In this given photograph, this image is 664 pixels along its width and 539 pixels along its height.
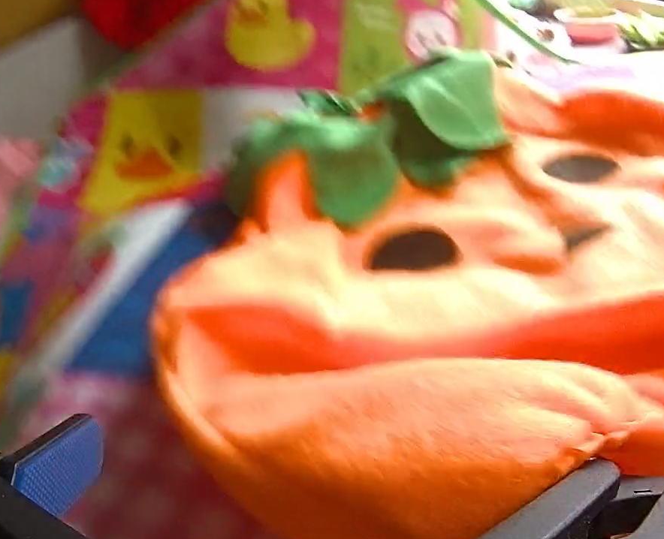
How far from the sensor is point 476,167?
38.1cm

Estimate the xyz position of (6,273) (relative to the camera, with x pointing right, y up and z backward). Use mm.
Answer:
(-437, -3, -666)

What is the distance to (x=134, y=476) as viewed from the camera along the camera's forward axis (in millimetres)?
236

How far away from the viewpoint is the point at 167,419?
265 millimetres

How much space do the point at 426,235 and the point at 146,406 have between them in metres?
0.185

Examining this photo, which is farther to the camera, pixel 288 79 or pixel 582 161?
pixel 288 79

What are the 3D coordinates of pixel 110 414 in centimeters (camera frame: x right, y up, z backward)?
(-11.8, -7.8, -27.7)

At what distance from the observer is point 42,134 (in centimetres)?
116.8

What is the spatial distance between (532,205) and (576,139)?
10.4cm

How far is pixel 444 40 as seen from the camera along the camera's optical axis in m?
0.702

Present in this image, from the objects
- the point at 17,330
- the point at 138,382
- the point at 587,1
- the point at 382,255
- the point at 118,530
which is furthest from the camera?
the point at 587,1

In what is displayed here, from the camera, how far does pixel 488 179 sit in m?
0.363

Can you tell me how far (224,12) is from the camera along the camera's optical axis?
70.6cm

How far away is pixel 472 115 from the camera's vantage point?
0.392m

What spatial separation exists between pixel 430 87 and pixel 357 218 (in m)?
0.112

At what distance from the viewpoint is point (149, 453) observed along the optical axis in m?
0.246

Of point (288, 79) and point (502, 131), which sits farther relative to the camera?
point (288, 79)

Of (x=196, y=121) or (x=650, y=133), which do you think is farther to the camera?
(x=196, y=121)

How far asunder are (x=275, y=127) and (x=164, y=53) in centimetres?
46.3

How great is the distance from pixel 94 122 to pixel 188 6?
13.87 inches

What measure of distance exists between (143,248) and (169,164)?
38.0cm

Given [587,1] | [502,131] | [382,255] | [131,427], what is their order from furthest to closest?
[587,1] > [502,131] > [382,255] > [131,427]

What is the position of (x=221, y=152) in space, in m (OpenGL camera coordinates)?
(-0.148, 0.160, -0.738)
